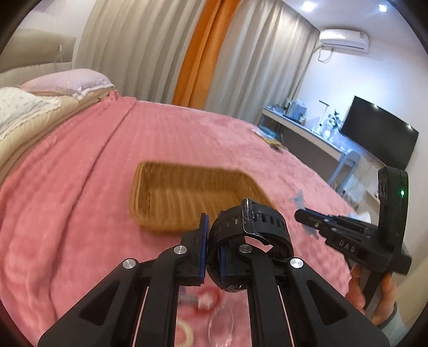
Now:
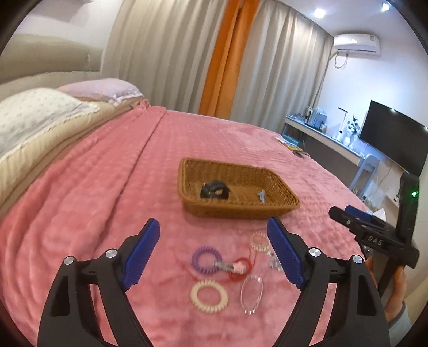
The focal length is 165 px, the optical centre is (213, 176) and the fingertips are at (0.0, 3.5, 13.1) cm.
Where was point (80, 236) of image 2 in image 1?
[34, 266]
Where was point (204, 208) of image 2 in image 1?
[162, 226]
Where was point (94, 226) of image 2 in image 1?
[46, 253]
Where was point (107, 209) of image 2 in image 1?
[58, 231]
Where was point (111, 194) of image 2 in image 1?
[62, 212]
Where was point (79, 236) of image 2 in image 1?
[34, 265]
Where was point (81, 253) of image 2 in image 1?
[37, 286]
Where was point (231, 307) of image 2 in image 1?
[198, 345]
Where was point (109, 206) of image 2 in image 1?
[60, 227]
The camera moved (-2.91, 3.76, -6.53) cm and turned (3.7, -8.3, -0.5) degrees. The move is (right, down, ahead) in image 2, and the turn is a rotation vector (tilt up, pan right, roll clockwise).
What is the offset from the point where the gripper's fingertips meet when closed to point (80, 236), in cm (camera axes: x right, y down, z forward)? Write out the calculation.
In image 1: (34, 266)
Lens distortion: too large to triangulate
Depth by eye ≈ 17.8 cm
Right of the camera ≈ -20.4 cm
Down from the camera ≈ 9.1 cm
From the fingertips = (right, down, depth) − fingertips = (-20.4, 9.1, 17.8) − (0.0, 3.5, 13.1) = (-20.4, 5.6, 4.7) cm
Between the fingers? no
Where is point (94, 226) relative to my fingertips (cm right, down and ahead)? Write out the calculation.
In image 1: (46, 253)
Lens distortion: too large to triangulate
Depth by eye ≈ 20.9 cm
Right of the camera ≈ -19.5 cm
Down from the camera ≈ 8.1 cm
From the fingertips = (right, down, depth) − fingertips = (-19.5, 8.1, 20.9) − (0.0, 3.5, 13.1) = (-19.5, 4.6, 7.8) cm
Between the fingers? no
